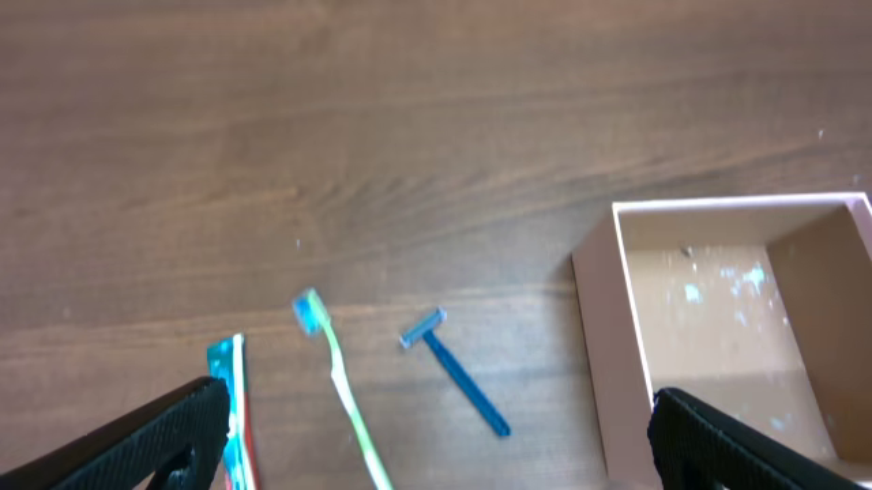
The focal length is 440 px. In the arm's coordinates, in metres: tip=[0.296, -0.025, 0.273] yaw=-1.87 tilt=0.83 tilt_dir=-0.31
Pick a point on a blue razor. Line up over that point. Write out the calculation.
Blue razor: pixel (458, 374)
Where the gripper would land: (430, 414)
Error right in the image ≈ 0.022 m
Error up in the image ≈ 0.031 m
Image right, in the arm's axes = (cos(yaw), sin(yaw)) = (cos(-1.87), sin(-1.87)) = (-0.295, -0.956)
Image up, in the arm's axes = (-sin(yaw), cos(yaw)) = (0.956, -0.295)
Move = error right * image right + error up * image up = 0.022 * (-0.295, -0.956) + 0.031 * (0.956, -0.295) = (0.023, -0.030) m
New position = tip + move = (0.296, -0.025) + (0.023, -0.030) = (0.319, -0.055) m
Length of the move = sqrt(0.023^2 + (-0.030)^2) = 0.038 m
Lined up before the move (within 0.02 m)? 0.038 >= 0.02, so no
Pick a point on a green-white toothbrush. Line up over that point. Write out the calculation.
Green-white toothbrush: pixel (346, 395)
Where the gripper would land: (430, 414)
Error right in the image ≈ -0.069 m
Error up in the image ≈ 0.014 m
Image right, in the arm's axes = (cos(yaw), sin(yaw)) = (cos(-1.87), sin(-1.87)) = (-0.295, -0.956)
Image up, in the arm's axes = (-sin(yaw), cos(yaw)) = (0.956, -0.295)
Move = error right * image right + error up * image up = -0.069 * (-0.295, -0.956) + 0.014 * (0.956, -0.295) = (0.034, 0.062) m
New position = tip + move = (0.296, -0.025) + (0.034, 0.062) = (0.330, 0.037) m
Length of the move = sqrt(0.034^2 + 0.062^2) = 0.071 m
Lined up before the move (within 0.02 m)? 0.071 >= 0.02, so no
